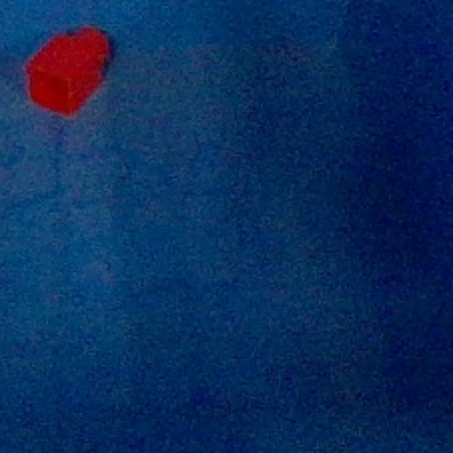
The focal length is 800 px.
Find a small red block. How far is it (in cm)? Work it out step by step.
Position in the image: (65, 73)
Edge pixels: (38, 103), (101, 30)
Apparent size = sqrt((101 - 38)^2 + (103 - 30)^2) = 96 px
True size ≈ 6.5 cm
Distance = focal length * true size / apparent size = 800 * 6.5 / 96 = 54.2 cm
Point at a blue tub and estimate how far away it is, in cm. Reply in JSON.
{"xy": [181, 327], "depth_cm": 39.4}
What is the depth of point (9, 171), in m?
0.471
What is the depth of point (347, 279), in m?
0.412
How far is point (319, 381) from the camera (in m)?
0.371
